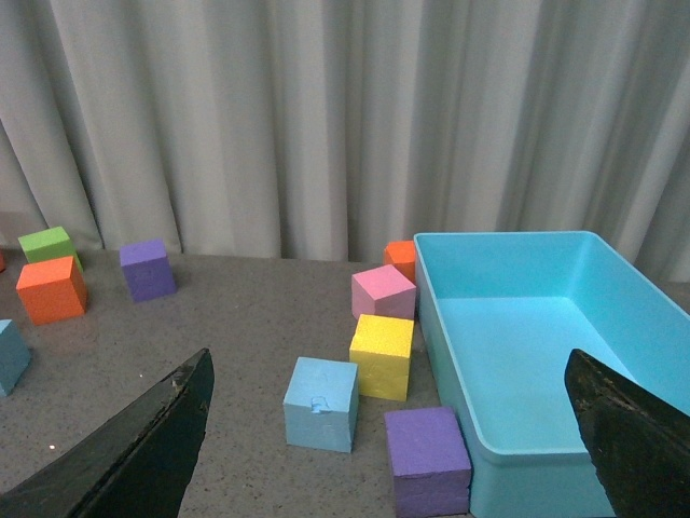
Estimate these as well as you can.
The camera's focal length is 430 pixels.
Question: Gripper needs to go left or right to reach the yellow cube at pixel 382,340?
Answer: Right!

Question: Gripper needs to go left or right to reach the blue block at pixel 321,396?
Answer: Left!

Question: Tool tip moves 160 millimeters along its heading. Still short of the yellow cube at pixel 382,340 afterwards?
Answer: yes

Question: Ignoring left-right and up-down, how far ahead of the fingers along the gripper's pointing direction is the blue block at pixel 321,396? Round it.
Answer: 20 centimeters or so.

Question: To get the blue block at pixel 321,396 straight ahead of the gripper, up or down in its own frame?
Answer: You'd move down.

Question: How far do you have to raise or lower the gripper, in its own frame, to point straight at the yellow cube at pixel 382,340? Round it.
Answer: Shift 21 centimeters down.

